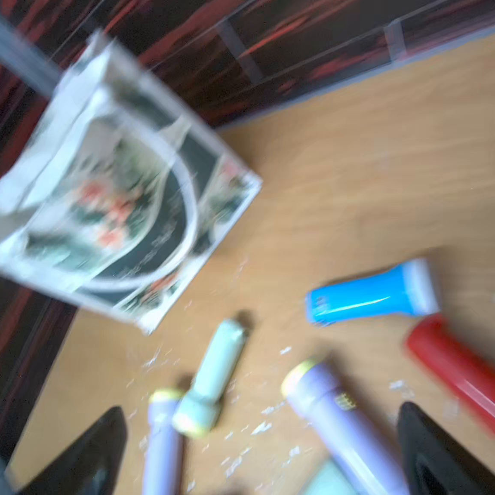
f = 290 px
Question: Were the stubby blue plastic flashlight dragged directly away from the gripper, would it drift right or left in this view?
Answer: Right

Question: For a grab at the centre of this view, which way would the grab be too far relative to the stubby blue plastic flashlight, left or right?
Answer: Left

